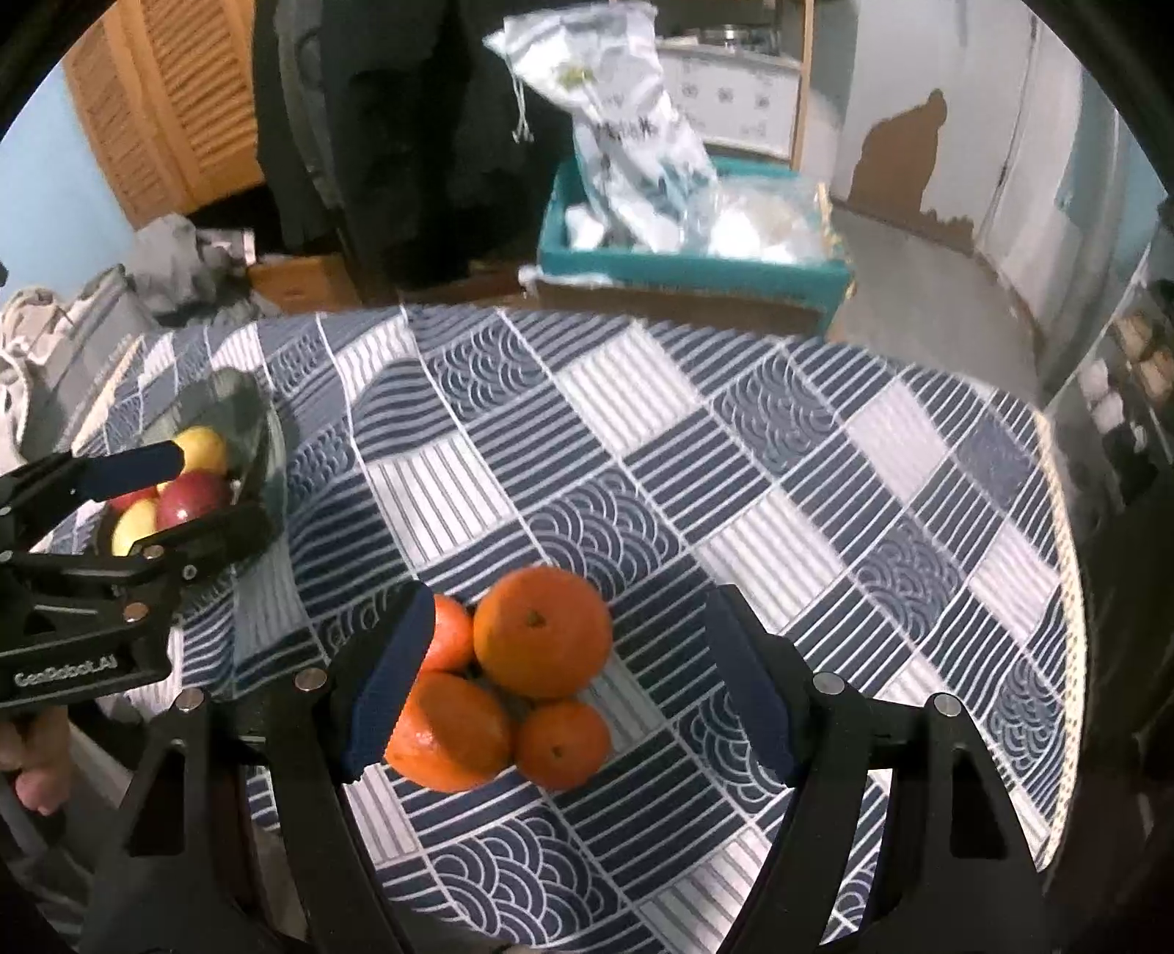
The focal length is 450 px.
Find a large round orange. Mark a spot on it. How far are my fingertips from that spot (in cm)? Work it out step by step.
Where the fingertips would meet: at (571, 599), depth ~ 12.9 cm
Large round orange: at (544, 624), depth ~ 19.0 cm
Forward = object depth - fingertip depth = 19.0 - 12.9 = 6.1 cm
Right of the fingertips ~ -1.1 cm
Down from the fingertips ~ 2.8 cm
Total distance = sqrt(forward**2 + right**2 + down**2) = sqrt(6.1**2 + (-1.1)**2 + 2.8**2) = 6.8 cm
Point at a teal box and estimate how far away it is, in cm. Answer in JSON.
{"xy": [813, 286], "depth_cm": 41.1}
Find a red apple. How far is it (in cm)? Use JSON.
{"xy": [193, 494], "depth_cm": 23.3}
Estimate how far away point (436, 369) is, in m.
0.32
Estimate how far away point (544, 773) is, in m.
0.17
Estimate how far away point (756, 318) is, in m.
0.46
